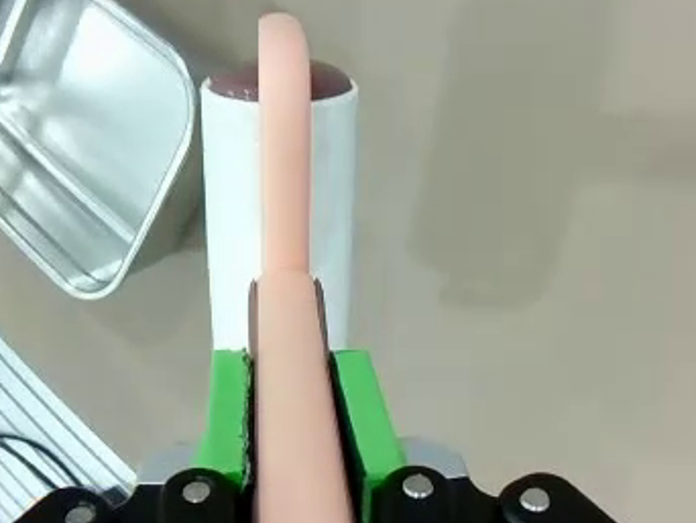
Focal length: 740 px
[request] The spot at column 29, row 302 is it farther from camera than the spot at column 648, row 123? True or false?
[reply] true
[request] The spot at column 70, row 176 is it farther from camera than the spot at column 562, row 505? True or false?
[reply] true
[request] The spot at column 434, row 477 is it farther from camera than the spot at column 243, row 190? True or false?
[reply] false
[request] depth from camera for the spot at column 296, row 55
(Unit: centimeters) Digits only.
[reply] 17.6
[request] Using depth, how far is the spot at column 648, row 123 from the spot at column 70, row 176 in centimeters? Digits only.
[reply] 29.3
